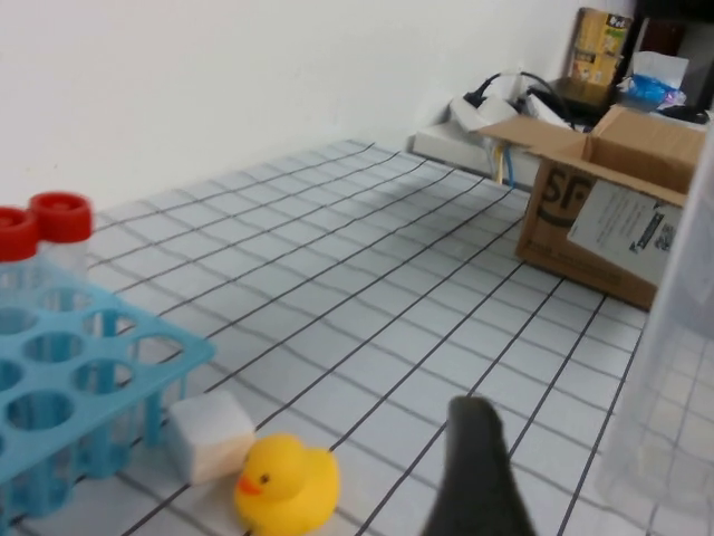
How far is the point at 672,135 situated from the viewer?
0.78m

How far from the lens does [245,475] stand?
291 millimetres

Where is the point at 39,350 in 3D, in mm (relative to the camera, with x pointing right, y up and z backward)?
(-151, -36, -323)

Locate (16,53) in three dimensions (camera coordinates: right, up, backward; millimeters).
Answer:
(-231, 149, -461)

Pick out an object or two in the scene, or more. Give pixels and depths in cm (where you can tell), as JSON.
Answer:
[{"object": "white cube", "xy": [210, 434], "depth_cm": 31.6}, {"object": "clear tube", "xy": [669, 334]}, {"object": "cardboard box", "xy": [608, 197], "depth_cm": 58.0}]

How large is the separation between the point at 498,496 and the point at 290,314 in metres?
0.41

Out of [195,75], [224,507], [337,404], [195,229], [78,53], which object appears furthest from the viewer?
[195,75]

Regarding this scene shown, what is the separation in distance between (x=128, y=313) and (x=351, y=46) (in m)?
0.61

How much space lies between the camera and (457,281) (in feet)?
1.92

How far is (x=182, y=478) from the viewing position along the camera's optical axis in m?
0.32

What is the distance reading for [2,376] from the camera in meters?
0.30

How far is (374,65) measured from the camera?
939 millimetres

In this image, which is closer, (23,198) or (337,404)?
(337,404)

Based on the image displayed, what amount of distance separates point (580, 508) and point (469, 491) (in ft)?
1.01

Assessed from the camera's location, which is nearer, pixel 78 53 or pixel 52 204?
pixel 52 204

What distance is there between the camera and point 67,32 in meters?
0.49

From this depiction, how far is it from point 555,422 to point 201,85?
43.9cm

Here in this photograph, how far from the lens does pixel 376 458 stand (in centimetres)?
36.1
